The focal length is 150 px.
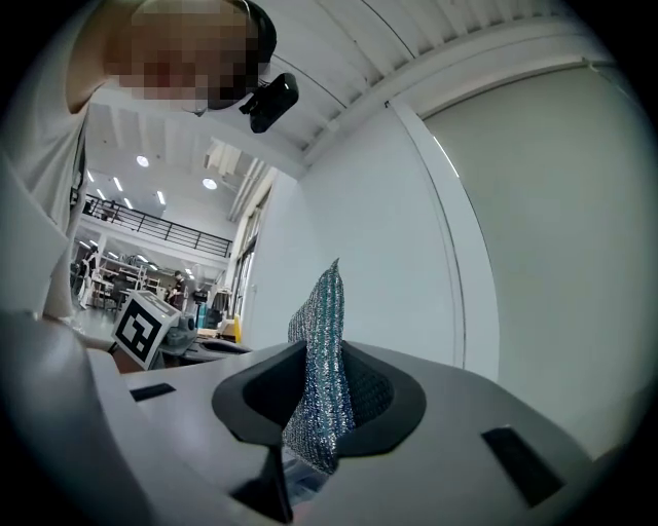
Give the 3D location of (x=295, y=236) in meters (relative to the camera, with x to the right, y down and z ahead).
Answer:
(-0.275, -0.220, 1.304)

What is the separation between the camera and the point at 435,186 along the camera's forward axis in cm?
51.5

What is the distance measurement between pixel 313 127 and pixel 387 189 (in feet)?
3.936

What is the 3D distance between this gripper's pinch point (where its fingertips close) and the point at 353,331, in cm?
59.6

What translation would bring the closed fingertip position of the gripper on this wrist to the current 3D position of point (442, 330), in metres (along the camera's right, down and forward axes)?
(0.359, 0.156, 0.288)

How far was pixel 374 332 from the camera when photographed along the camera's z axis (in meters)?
0.565

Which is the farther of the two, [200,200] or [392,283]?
[200,200]

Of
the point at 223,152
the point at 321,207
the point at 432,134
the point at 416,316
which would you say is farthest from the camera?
the point at 223,152

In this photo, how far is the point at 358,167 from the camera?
92.0cm

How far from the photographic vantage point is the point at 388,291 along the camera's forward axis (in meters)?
0.578

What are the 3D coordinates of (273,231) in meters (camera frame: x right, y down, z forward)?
(-0.648, -0.372, 1.801)

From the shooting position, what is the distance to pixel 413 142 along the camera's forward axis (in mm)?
636

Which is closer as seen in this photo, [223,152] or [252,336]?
[252,336]

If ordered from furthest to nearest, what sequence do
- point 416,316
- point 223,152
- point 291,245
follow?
point 223,152 > point 291,245 > point 416,316

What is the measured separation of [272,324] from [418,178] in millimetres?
1382

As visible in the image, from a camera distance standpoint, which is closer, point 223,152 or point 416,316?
point 416,316

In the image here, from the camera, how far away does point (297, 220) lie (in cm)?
136.4

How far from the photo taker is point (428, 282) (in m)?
0.474

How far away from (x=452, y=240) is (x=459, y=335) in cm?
30.0

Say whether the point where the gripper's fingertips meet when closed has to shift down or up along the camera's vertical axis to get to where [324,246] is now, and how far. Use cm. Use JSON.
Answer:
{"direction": "up", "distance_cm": 15.6}

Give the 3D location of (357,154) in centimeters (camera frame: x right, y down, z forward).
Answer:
(20.7, -76.5, 96.7)

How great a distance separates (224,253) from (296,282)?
5489 millimetres

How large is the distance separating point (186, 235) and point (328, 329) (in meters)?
6.749

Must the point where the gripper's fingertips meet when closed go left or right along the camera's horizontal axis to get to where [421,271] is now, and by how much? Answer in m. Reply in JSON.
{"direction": "right", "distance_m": 0.335}

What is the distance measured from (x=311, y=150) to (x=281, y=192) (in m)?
0.908

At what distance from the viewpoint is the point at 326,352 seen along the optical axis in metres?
0.087

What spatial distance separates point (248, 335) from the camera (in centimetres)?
160.9
